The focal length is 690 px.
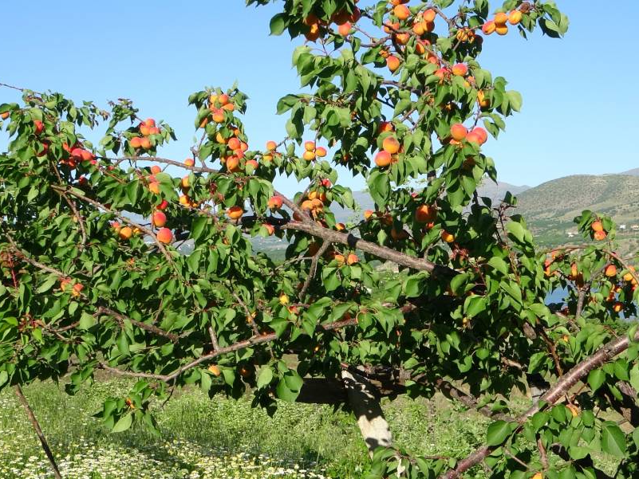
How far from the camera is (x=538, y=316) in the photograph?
312 centimetres

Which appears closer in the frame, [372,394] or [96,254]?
[96,254]

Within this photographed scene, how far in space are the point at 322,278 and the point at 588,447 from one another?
54.3 inches

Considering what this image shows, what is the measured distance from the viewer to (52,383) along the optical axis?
1230cm

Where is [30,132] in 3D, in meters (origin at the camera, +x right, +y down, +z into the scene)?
(-1.44, -0.53, 3.43)

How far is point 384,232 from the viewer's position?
3.63 m

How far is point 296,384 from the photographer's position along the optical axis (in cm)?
274

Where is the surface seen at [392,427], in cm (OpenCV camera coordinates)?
(105, 272, 999)

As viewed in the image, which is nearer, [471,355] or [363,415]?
[471,355]

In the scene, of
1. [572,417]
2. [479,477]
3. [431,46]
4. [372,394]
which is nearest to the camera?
[572,417]

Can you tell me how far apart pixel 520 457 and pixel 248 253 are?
148 cm

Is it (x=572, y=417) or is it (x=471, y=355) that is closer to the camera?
(x=572, y=417)

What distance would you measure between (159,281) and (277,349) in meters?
0.69

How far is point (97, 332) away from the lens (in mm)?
3277

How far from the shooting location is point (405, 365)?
12.0 feet

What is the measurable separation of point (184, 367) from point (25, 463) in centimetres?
568

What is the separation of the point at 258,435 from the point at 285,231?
22.5 ft

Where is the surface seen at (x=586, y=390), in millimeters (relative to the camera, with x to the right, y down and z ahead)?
(1303, 739, 3377)

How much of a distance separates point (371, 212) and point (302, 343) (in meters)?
0.78

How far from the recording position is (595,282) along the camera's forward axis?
4.13 meters

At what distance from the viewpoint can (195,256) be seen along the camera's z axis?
291cm

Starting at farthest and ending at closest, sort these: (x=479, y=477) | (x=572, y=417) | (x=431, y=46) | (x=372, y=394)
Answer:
(x=479, y=477) > (x=372, y=394) > (x=431, y=46) > (x=572, y=417)

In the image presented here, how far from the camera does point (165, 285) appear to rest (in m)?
2.94
